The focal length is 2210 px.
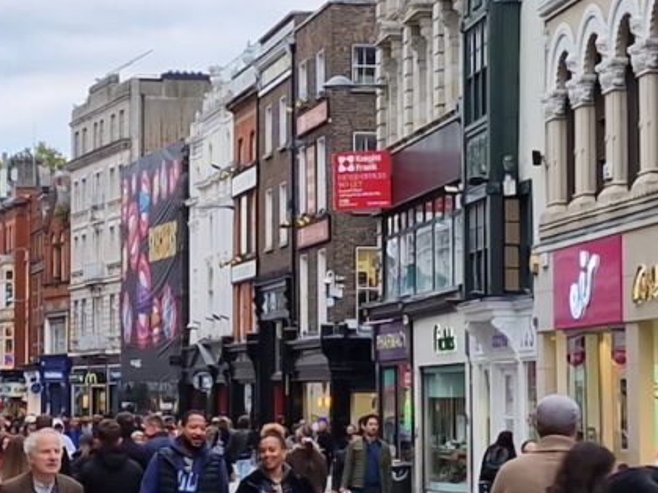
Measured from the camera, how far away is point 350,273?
60.2m

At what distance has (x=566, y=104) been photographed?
3734 cm

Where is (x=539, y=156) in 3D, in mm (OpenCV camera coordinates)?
(3625, -1560, 38540)

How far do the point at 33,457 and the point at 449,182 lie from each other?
31.4m

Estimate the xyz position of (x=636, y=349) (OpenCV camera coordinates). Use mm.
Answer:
(4548, 1523, 33169)

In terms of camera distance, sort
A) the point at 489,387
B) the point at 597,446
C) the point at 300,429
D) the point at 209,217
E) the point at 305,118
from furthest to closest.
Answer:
the point at 209,217 > the point at 305,118 > the point at 489,387 > the point at 300,429 > the point at 597,446

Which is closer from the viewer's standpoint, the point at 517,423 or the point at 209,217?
the point at 517,423

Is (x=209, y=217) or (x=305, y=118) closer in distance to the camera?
(x=305, y=118)

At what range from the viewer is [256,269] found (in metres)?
70.2

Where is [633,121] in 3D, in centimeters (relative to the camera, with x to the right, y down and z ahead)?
(462, -190, 3403)

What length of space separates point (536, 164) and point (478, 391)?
6.41 metres

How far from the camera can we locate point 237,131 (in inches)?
2899

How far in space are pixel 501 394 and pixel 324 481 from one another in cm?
2418

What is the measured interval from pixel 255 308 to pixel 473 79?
2928cm

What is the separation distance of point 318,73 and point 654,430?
31170mm

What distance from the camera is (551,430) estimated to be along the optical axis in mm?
9921

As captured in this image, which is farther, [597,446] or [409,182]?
[409,182]

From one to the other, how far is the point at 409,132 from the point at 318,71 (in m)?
14.2

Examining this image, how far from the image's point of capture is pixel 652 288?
32.3 meters

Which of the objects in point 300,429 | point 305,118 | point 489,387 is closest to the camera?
point 300,429

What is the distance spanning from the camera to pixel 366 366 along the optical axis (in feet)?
191

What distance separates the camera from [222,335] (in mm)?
75881

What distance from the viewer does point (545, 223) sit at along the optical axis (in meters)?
37.9
